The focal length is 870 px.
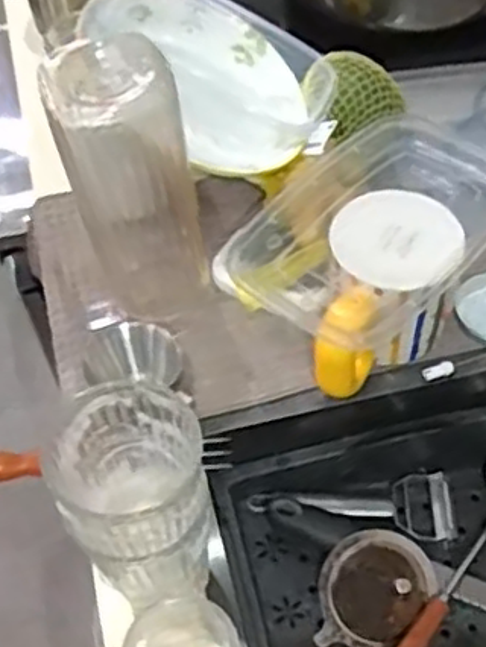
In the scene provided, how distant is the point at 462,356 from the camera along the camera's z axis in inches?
26.95

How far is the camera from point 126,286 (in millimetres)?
725

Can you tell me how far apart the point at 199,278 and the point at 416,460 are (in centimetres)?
24.1

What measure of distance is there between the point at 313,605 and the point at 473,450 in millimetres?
200

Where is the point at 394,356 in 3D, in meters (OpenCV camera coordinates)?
(0.118, 0.026, 0.676)

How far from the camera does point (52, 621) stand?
54.97 inches

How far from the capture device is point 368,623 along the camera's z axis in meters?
0.637

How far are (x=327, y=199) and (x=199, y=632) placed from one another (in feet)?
1.114

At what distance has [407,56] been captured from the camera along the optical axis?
2.866ft

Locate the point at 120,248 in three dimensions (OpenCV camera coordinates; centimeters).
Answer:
(-9.8, -5.9, 74.2)

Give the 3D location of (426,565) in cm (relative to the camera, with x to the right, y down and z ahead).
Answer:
(14.4, 19.2, 66.4)

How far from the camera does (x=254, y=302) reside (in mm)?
710

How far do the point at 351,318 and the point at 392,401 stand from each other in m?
0.160

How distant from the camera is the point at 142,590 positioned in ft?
1.710

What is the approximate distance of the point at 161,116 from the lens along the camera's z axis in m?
0.558

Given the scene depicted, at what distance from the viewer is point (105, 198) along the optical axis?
2.471ft

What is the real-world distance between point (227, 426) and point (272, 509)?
0.081m

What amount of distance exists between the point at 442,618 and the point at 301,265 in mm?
299
